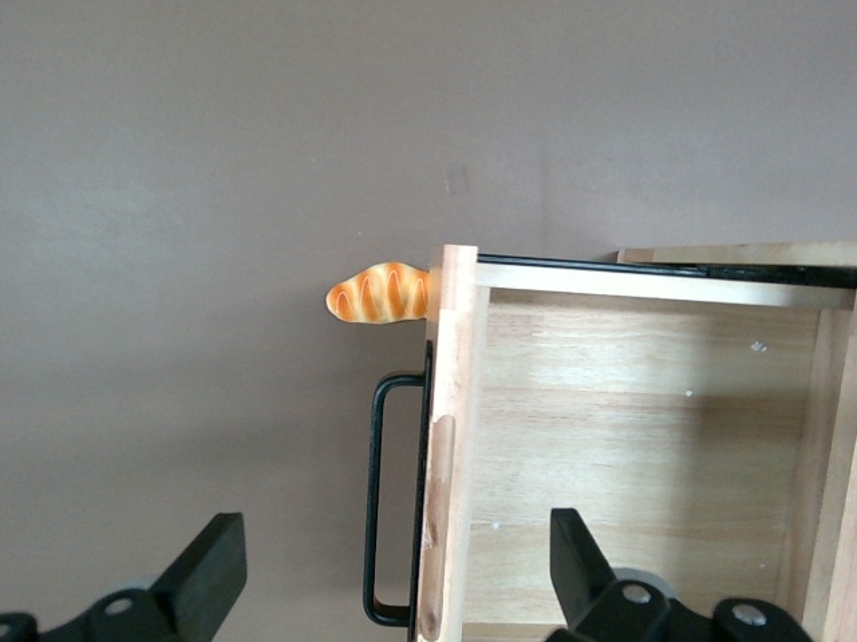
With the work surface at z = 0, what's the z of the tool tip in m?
0.413
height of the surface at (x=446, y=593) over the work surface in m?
0.299
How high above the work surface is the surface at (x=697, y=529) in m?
0.212
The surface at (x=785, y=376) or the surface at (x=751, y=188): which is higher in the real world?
surface at (x=785, y=376)
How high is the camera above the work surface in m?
0.569
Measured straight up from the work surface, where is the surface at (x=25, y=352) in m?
0.000
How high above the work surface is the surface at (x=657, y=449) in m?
0.211
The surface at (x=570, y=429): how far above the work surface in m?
0.211
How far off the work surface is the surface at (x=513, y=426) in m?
0.211
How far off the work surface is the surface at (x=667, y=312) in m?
0.212
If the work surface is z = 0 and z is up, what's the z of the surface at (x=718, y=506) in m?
0.214
